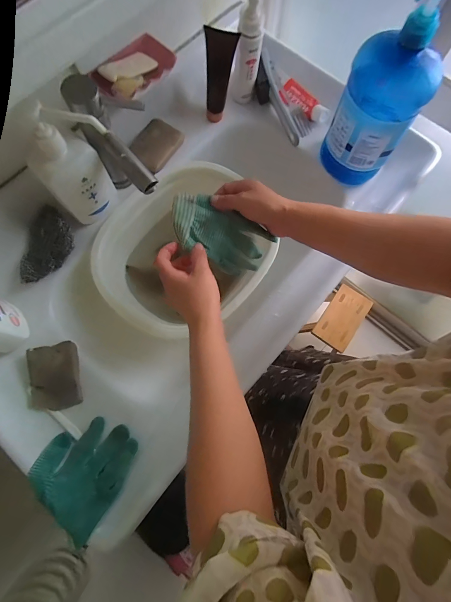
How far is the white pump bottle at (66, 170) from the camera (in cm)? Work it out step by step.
Edge pixels: (64, 110), (83, 225)
Real span ≈ 16.6 cm
Span in pixels = √((83 − 64)² + (225 − 110)²) = 117 px
Focal length ≈ 280 px
Distance from the camera = focal length × real span ÷ span in pixels = 280 × 16.6 ÷ 117 = 39.7 cm
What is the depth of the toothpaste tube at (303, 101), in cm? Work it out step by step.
Edge pixels: (284, 83), (326, 121)
Real span ≈ 10.8 cm
Span in pixels = √((326 − 284)² + (121 − 83)²) = 57 px
Distance from the camera = focal length × real span ÷ span in pixels = 280 × 10.8 ÷ 57 = 53.1 cm
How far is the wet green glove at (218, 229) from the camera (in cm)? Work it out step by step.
Edge pixels: (171, 209), (259, 261)
Real span ≈ 15.0 cm
Span in pixels = √((259 − 171)² + (261 − 209)²) = 102 px
Distance from the camera = focal length × real span ÷ span in pixels = 280 × 15.0 ÷ 102 = 41.2 cm
